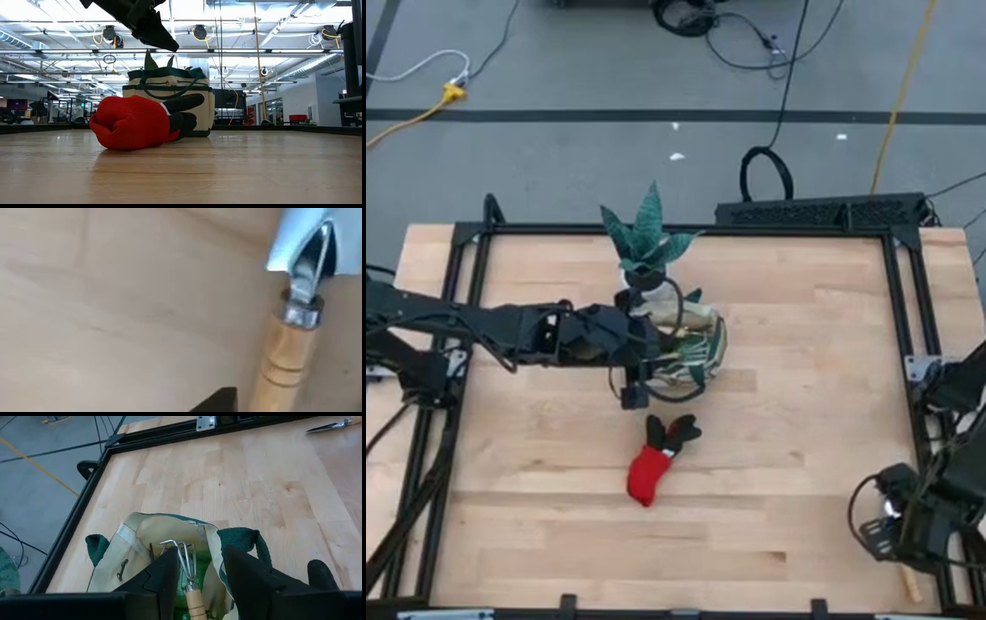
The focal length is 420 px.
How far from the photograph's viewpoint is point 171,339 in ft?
0.60

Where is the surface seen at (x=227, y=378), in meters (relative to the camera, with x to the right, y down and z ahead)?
(0.022, 0.031, 0.190)

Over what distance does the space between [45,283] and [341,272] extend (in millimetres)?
113

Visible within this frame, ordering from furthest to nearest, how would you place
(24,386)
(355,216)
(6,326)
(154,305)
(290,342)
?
(24,386), (6,326), (154,305), (290,342), (355,216)

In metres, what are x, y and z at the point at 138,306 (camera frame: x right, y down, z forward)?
(-0.016, -0.001, 0.175)

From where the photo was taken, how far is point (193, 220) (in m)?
0.15

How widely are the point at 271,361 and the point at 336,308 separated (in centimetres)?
3.2

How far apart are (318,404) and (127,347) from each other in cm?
9.0

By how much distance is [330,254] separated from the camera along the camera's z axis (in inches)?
5.22

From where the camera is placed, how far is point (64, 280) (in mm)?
175

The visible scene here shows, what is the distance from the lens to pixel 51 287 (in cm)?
17.8

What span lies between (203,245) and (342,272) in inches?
1.95

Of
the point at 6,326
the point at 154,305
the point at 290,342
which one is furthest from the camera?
the point at 6,326

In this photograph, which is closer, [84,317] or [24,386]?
[84,317]

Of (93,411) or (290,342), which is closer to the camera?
(290,342)

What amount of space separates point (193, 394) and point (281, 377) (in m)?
0.06

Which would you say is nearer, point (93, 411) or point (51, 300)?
point (51, 300)

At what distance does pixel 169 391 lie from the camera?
0.20 metres

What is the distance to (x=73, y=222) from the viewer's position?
15.8cm

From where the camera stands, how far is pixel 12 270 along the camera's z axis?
0.18 m

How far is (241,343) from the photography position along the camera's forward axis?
0.577 feet

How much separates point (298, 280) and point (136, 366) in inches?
3.56

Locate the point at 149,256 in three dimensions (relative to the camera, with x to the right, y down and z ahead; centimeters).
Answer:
(-1.0, -1.9, 16.0)
